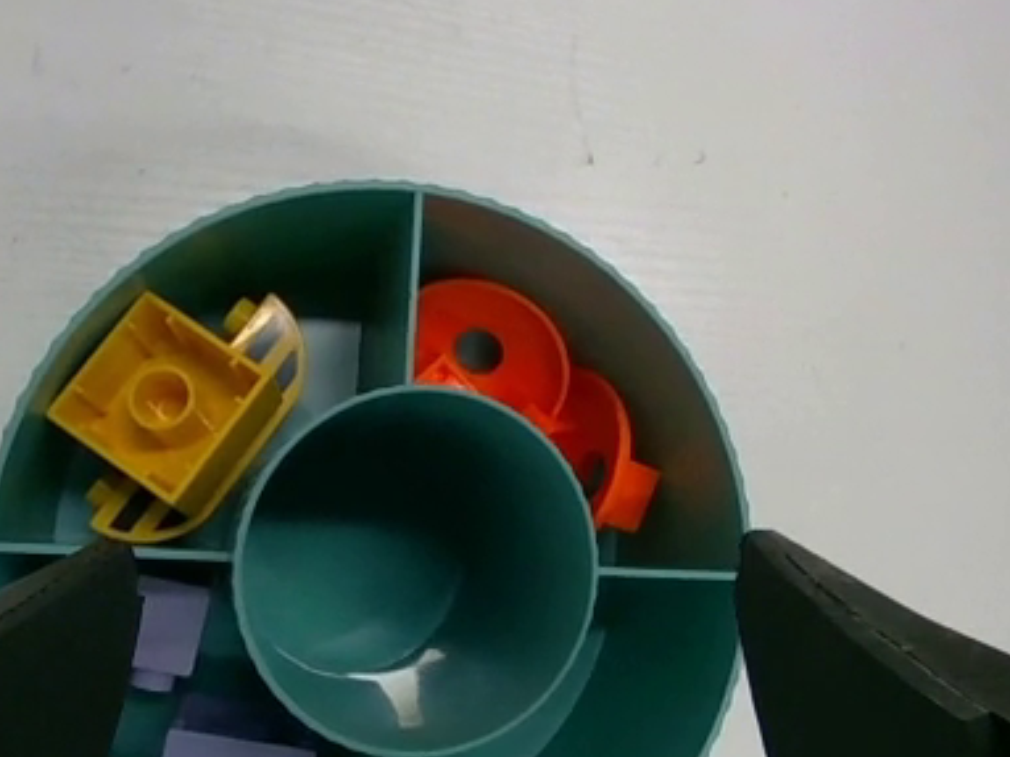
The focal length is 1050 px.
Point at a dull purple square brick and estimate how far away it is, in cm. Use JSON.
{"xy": [178, 607], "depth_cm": 21.5}
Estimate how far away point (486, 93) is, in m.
0.313
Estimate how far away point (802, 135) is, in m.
0.339
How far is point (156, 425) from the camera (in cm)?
20.3
